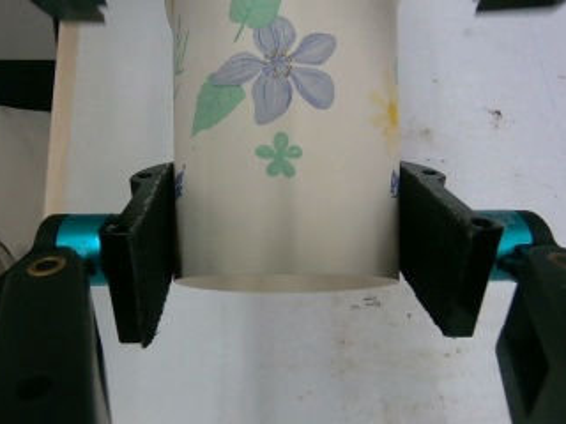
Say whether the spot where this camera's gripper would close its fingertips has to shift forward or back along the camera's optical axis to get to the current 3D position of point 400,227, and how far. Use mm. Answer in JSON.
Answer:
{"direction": "back", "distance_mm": 21}

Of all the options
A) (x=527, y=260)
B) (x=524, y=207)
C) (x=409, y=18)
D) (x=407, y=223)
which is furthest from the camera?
(x=409, y=18)

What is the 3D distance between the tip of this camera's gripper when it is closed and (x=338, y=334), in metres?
0.11

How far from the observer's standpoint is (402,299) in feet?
0.69

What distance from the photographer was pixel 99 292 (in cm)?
19.2

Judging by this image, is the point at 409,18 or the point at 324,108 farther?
the point at 409,18

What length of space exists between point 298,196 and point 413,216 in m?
0.03

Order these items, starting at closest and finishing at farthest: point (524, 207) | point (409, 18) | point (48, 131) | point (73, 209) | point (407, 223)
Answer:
point (407, 223) → point (73, 209) → point (524, 207) → point (409, 18) → point (48, 131)

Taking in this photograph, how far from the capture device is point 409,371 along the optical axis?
0.664ft

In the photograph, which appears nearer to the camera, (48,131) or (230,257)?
(230,257)

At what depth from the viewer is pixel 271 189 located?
7.0 centimetres

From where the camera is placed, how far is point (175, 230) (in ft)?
0.27

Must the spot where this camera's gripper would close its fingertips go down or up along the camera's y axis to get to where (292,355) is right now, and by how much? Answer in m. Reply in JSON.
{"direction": "down", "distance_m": 0.067}

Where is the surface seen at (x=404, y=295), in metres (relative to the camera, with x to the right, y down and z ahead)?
(0.065, 0.045, 0.212)

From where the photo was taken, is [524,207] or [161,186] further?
[524,207]

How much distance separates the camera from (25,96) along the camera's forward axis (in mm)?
432

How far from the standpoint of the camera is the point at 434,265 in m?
0.08

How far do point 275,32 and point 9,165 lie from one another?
1.173 ft

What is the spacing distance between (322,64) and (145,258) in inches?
1.95

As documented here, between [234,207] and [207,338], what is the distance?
14.1cm

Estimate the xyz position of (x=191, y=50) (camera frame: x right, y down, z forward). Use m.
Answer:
(-0.019, -0.034, 0.079)

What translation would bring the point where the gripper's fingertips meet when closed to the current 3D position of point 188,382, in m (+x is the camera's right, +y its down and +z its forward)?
(-0.047, 0.078, 0.073)

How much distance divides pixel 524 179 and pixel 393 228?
0.20 metres

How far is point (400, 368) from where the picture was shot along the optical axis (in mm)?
202

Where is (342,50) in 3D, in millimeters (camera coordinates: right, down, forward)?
(11, -31, 74)

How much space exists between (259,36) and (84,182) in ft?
0.56

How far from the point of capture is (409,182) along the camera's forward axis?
3.44 inches
